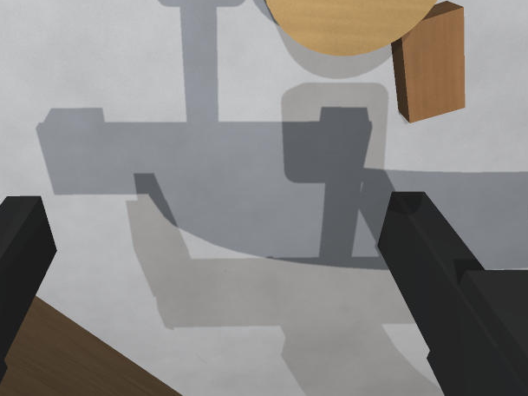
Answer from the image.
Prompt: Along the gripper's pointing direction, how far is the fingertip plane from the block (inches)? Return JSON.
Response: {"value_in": 3.3}

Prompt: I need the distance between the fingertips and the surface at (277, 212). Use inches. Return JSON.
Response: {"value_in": 5.2}

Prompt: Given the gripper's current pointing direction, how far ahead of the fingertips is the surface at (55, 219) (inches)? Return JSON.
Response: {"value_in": 4.1}

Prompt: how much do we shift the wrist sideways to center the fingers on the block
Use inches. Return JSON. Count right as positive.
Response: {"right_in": 4.1}

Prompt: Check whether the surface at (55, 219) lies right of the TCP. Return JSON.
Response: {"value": false}

